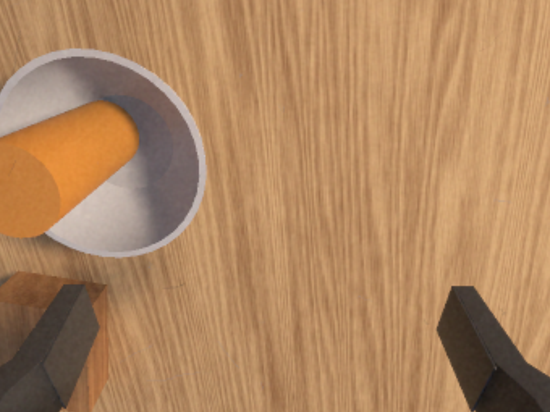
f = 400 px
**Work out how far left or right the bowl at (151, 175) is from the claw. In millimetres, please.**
Left: 60 millimetres

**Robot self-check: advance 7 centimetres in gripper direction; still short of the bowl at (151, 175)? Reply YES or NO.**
YES

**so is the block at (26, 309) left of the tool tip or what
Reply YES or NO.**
YES

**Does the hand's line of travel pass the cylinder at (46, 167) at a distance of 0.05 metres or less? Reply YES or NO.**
NO

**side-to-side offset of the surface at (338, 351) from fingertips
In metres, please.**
Right: 0.046 metres

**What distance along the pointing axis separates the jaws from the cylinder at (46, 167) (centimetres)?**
Approx. 3.4 centimetres

